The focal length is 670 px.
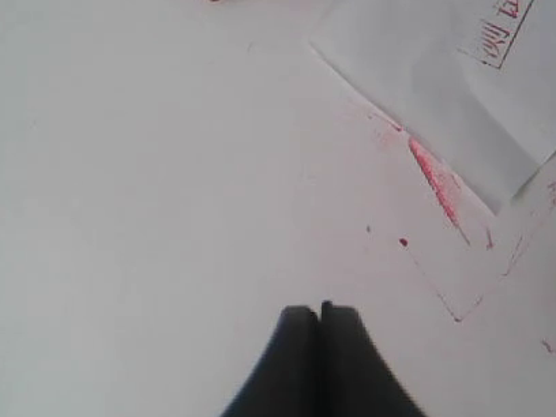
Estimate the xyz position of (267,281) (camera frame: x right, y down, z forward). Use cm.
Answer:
(-0.4, 2.9, 27.2)

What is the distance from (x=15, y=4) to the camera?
0.286 meters

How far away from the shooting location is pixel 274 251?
0.274 metres

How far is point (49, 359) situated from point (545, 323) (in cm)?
19.7

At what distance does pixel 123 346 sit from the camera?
27.1 cm

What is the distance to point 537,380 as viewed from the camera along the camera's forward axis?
0.267 m

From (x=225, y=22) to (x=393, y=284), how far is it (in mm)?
130

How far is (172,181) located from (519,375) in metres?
0.160

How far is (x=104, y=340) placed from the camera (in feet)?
0.890

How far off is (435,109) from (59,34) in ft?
0.527

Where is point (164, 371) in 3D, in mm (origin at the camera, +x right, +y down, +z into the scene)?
(-44, 64, 270)

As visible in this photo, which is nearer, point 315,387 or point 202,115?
point 315,387

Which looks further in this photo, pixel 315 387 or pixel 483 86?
pixel 483 86

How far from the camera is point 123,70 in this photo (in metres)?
0.282

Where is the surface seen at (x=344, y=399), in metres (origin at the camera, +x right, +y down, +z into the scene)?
(0.008, 0.024, 0.086)

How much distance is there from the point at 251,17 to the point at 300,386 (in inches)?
8.71

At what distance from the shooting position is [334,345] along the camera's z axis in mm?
99

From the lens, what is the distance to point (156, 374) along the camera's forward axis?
27.0 cm

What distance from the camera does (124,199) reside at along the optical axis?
27.7 cm

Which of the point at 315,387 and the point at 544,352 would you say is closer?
the point at 315,387

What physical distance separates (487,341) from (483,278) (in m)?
0.025
